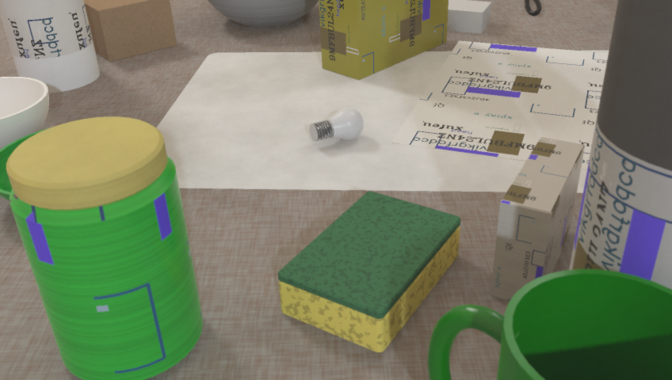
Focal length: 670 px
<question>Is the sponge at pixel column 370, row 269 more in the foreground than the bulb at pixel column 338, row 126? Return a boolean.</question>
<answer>True</answer>
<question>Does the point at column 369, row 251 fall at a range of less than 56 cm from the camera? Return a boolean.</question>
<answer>True</answer>
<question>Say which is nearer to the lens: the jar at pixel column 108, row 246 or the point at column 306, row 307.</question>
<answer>jar at pixel column 108, row 246</answer>
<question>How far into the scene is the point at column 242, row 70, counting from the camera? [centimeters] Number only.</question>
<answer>79.0</answer>
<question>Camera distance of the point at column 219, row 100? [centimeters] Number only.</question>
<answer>71.6</answer>
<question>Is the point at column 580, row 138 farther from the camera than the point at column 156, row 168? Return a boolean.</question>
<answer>True</answer>
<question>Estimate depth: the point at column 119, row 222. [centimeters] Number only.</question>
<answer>32.1</answer>
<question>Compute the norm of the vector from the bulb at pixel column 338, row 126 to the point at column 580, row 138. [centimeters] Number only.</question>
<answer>22.0</answer>
